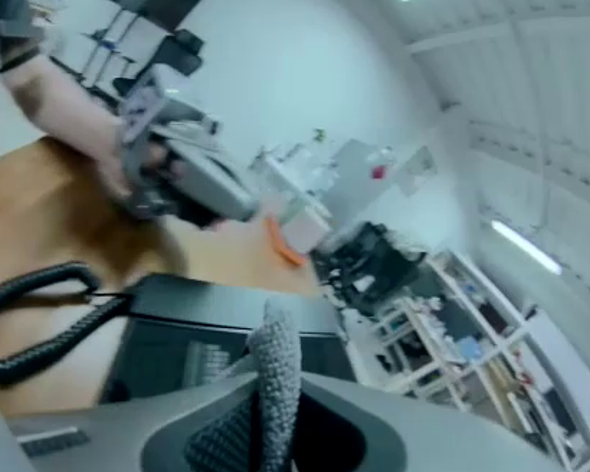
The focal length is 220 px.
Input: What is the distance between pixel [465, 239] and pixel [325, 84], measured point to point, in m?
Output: around 3.465 m
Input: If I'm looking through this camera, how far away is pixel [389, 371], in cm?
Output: around 246.8 cm
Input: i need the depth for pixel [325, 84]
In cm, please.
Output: around 215.4 cm
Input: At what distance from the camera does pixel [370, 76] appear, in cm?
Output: around 214.9 cm
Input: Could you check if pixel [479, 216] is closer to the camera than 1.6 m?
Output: no
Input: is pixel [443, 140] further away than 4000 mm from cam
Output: no
